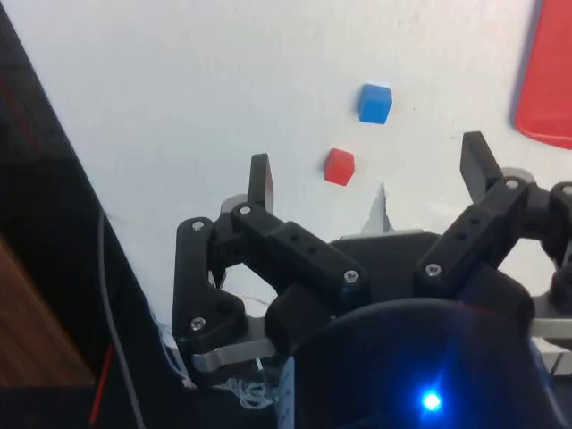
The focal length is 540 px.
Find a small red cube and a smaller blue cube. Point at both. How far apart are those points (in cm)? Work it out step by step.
Small red cube: at (339, 166), depth ≈ 63.8 cm
Smaller blue cube: at (375, 102), depth ≈ 57.7 cm
Difference across the image ≈ 7.0 cm
Depth difference = 63.8 - 57.7 = 6.1 cm
Total distance = √(difference across the image² + depth difference²) = √(7.0² + 6.1²) = 9.3 cm
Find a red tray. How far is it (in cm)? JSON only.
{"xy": [550, 80], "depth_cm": 57.3}
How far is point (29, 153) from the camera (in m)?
1.703
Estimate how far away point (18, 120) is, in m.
1.624
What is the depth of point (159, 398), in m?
1.241
